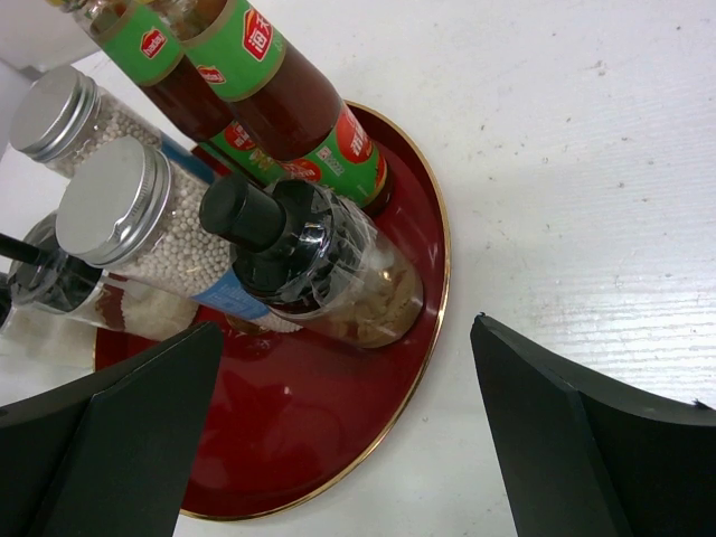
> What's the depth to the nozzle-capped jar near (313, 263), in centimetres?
17.7 centimetres
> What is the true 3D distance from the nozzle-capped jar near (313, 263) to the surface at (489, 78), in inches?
8.4 inches
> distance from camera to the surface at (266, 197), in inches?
6.7 inches
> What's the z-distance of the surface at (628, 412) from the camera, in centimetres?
6.8 centimetres
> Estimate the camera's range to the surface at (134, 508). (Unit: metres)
0.091 metres
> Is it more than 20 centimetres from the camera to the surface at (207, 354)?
no
